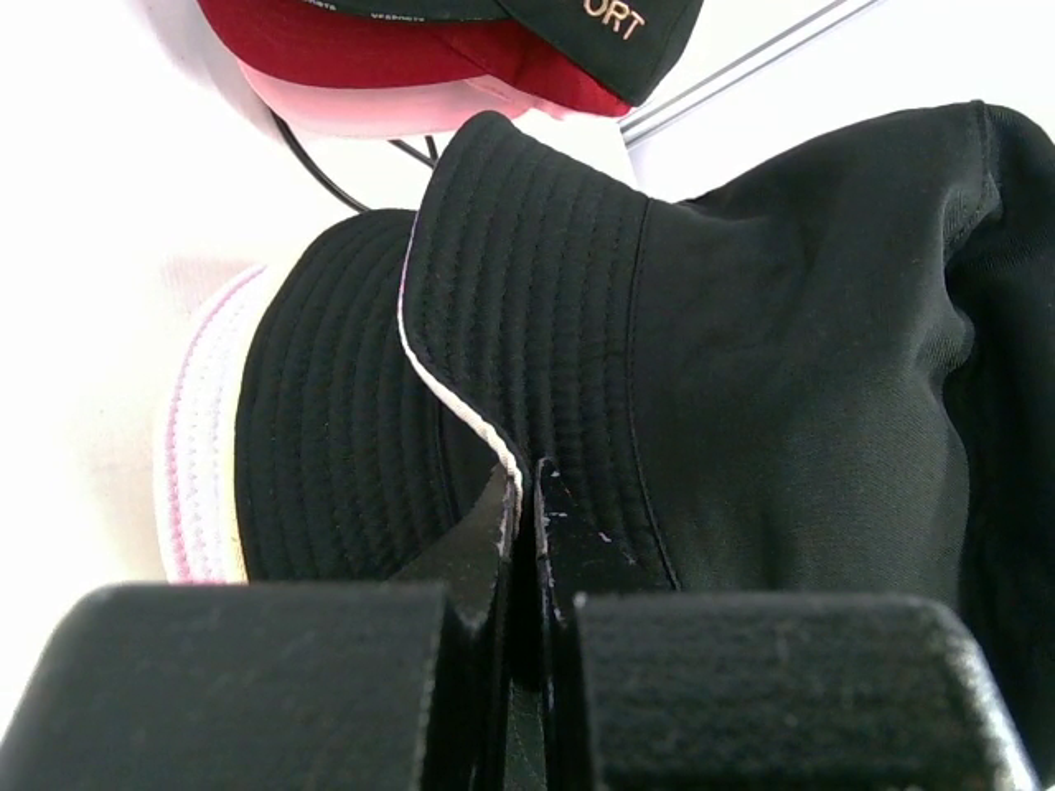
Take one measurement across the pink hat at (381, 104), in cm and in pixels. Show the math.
Physical size ≈ 14.9 cm
Edges: (260, 97), (565, 115)
Size in the image = √((565 − 260)² + (115 − 97)²) = 306 px
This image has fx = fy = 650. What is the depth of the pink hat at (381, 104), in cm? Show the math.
Depth = focal length × physical size / size in the image = 650 × 14.9 / 306 = 31.7 cm
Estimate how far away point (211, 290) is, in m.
0.29
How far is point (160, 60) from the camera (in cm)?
30.2
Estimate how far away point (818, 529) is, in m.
0.13
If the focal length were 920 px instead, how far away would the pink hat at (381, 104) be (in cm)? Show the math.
Depth = focal length × physical size / size in the image = 920 × 14.9 / 306 = 44.8 cm
